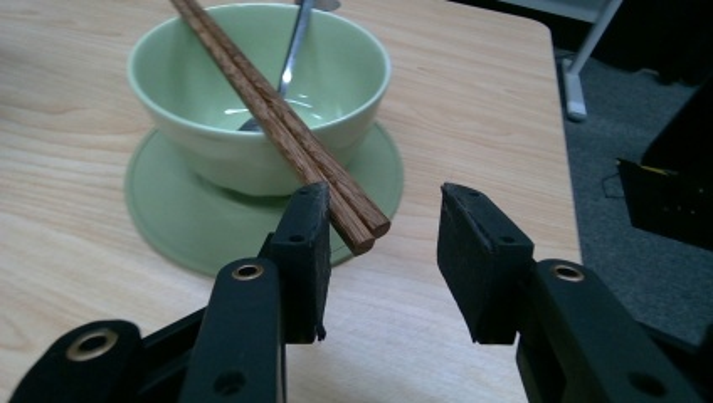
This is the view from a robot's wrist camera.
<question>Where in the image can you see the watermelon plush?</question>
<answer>not in view</answer>
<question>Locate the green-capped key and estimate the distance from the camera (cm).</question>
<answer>not in this picture</answer>
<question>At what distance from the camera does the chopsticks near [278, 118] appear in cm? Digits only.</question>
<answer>14.2</answer>
